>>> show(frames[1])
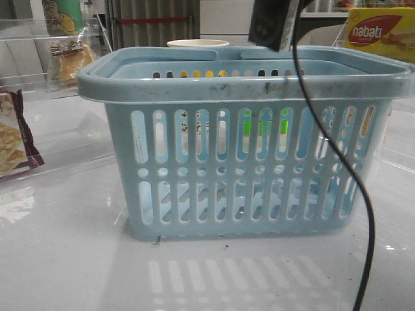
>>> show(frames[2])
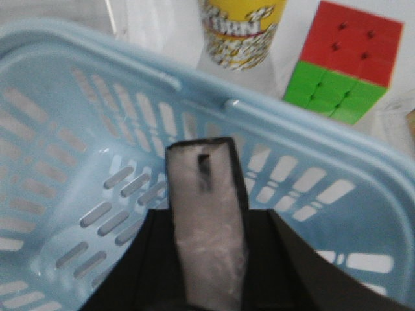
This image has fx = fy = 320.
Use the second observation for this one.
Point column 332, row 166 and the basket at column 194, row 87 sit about 10cm from each other.
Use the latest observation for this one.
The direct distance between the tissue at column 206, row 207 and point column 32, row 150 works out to 24cm.
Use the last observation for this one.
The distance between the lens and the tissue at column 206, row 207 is 10cm.
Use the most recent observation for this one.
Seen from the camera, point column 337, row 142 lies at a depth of 19cm.
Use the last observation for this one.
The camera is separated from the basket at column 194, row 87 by 20cm.
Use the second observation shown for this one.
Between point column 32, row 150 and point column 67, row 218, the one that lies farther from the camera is point column 67, row 218.
